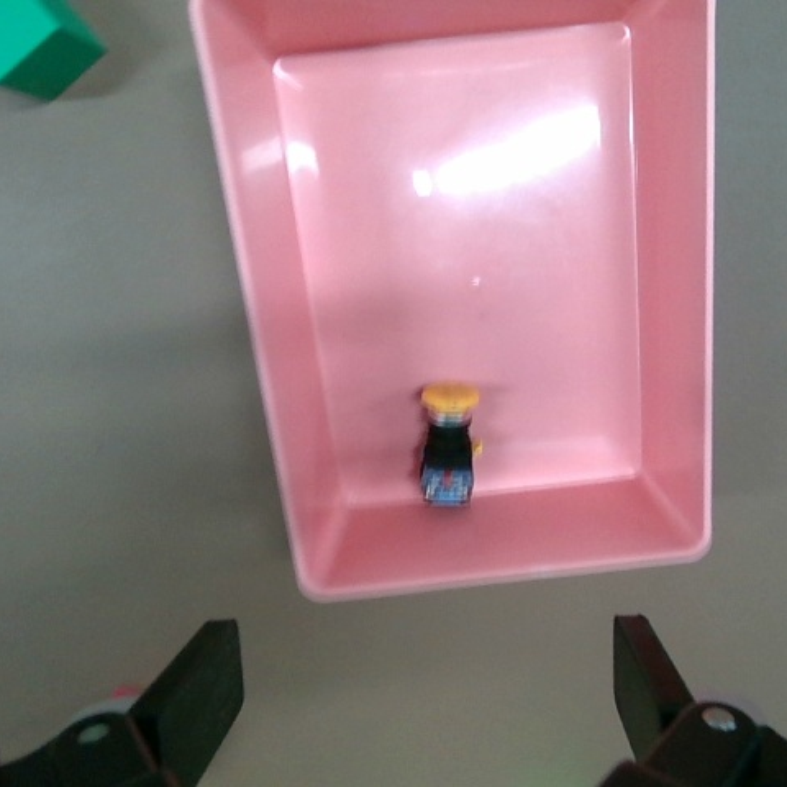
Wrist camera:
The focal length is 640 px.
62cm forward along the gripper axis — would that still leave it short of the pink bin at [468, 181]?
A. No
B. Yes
A
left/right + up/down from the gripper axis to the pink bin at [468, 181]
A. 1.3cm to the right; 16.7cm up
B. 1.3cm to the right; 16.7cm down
A
